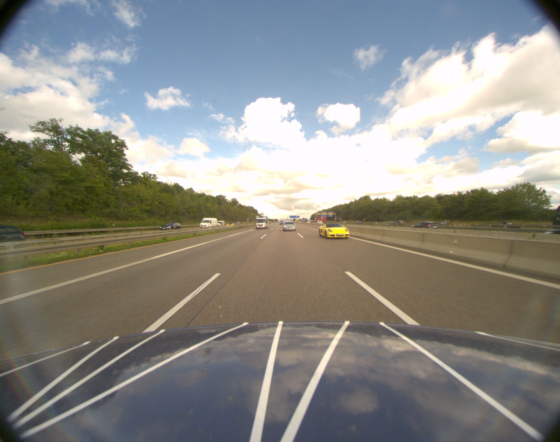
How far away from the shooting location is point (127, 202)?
35817mm

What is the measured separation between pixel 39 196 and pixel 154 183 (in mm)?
38889

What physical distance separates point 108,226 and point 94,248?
71.0 feet

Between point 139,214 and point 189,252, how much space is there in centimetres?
3228

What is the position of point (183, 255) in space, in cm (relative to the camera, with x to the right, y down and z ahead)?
(-506, 168, 1015)

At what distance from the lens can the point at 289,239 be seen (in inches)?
649

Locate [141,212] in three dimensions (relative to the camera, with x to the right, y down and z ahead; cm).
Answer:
(-2620, -209, 3679)

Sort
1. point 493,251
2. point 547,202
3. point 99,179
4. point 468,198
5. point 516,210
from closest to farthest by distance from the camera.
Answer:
point 493,251, point 99,179, point 547,202, point 516,210, point 468,198

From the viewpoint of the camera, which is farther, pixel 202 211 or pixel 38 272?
pixel 202 211

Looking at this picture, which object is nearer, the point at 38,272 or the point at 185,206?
the point at 38,272

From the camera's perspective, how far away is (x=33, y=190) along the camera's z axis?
21.6m

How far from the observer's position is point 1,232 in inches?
455

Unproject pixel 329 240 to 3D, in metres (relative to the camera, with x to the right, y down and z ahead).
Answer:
(3.78, 1.32, 15.25)

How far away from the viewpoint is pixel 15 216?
1953 cm

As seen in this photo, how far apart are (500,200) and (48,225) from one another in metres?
80.9

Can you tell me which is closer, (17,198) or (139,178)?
(17,198)

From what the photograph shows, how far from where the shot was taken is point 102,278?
20.5 feet

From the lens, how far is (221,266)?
7413mm

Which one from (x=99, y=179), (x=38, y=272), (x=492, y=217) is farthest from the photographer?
(x=492, y=217)

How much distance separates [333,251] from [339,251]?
0.34 meters

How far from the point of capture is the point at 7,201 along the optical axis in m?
19.4

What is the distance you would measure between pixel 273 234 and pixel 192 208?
43.6 m

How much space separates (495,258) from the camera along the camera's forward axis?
5982 mm
